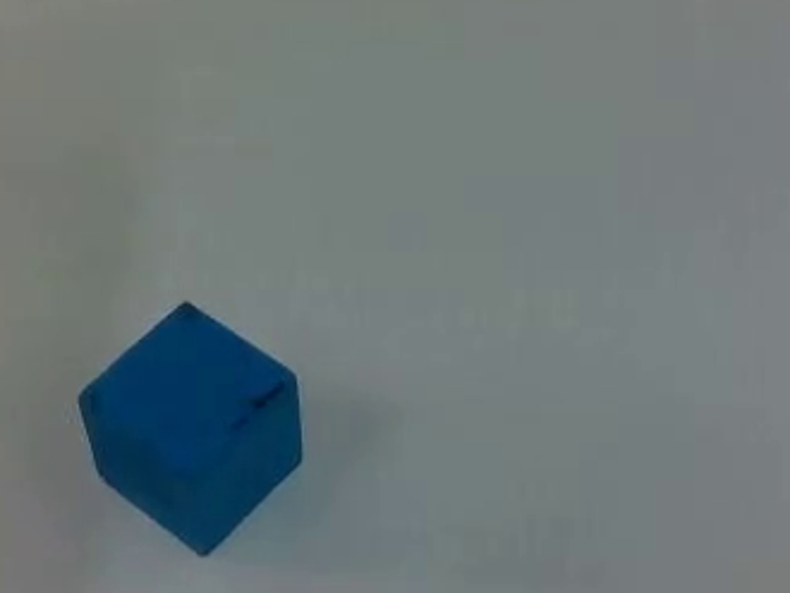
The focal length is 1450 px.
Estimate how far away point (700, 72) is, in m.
0.60
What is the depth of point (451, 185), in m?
0.57
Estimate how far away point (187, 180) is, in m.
0.57
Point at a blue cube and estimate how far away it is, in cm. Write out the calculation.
Pixel: (195, 424)
Endpoints: (124, 352), (266, 494)
Size in the image = √((266 − 124)² + (494 − 352)²) = 201 px
True size ≈ 6.6 cm
Distance = focal length × true size / size in the image = 1450 × 6.6 / 201 = 47.6 cm
